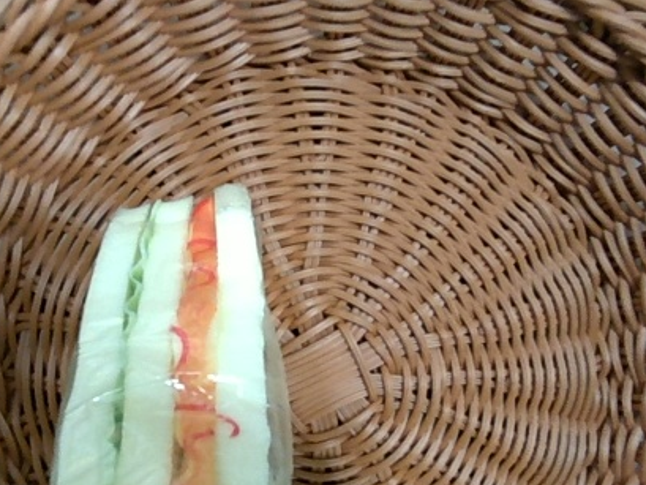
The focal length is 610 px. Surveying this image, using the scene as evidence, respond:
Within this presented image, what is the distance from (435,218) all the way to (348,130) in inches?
1.71

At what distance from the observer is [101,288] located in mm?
164

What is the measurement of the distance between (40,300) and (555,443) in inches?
7.52

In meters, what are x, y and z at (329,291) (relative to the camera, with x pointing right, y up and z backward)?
(0.002, -0.018, -0.218)

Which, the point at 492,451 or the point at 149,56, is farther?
the point at 492,451

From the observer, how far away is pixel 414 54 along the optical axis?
218 millimetres

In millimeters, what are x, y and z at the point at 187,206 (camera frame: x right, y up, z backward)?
(-43, 11, -191)

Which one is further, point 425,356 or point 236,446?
point 425,356

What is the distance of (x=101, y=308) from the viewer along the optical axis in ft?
0.520

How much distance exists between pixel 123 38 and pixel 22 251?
78 mm

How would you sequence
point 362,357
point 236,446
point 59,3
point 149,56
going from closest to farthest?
point 236,446 → point 59,3 → point 149,56 → point 362,357

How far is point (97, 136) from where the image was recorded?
204 mm

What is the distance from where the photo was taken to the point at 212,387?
14.2cm

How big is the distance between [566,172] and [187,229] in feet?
0.441

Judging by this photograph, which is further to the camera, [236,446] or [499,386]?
[499,386]

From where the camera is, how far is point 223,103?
0.700 ft

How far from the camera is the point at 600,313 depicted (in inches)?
9.27

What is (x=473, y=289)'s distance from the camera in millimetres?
223

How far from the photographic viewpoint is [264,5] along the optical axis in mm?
198

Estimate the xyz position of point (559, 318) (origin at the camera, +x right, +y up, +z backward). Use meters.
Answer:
(0.084, -0.027, -0.225)

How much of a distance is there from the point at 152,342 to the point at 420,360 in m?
0.107

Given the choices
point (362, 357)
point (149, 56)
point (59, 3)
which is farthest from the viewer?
point (362, 357)

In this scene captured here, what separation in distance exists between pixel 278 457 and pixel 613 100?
0.492 feet
